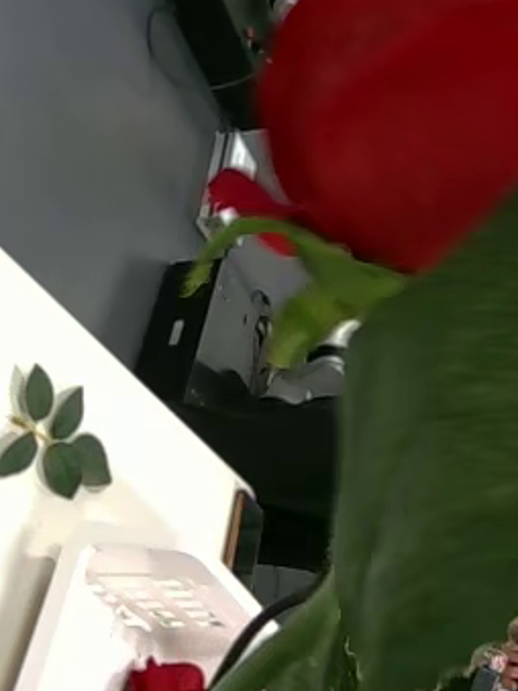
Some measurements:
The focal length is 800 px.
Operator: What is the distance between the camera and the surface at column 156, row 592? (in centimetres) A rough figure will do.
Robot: ~70 centimetres
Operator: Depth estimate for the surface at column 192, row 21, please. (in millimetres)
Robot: ~2544 millimetres
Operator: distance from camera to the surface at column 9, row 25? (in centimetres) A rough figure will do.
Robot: ~180 centimetres
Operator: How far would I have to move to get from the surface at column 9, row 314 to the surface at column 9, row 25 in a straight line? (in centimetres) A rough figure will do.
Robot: ~142 centimetres
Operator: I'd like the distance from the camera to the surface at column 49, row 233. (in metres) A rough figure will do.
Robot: ~1.91 metres
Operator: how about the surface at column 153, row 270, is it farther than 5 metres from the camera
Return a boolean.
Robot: false
